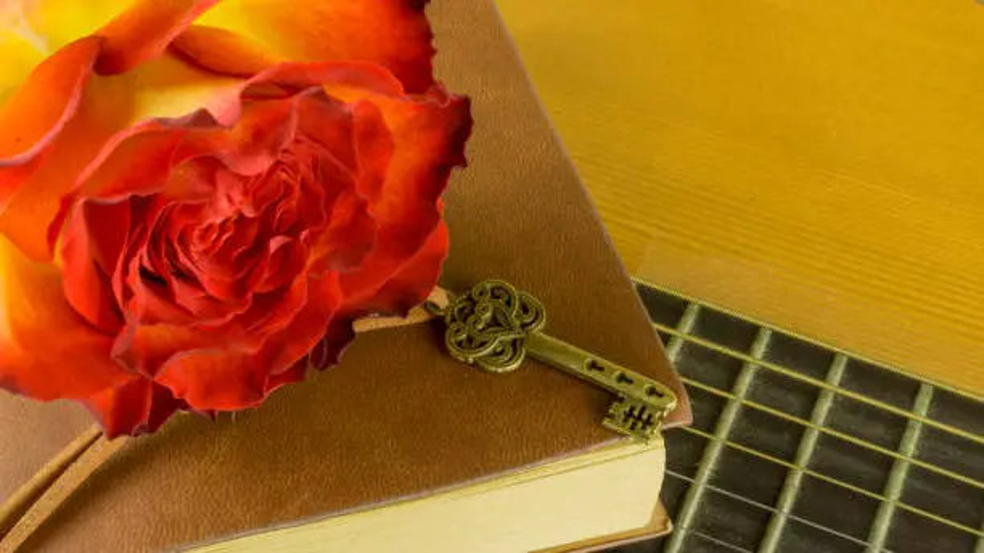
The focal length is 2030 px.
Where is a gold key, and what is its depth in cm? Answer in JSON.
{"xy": [520, 335], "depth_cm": 46.8}
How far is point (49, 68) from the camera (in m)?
0.38
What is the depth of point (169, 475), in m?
0.45
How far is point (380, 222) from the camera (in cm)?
40.2
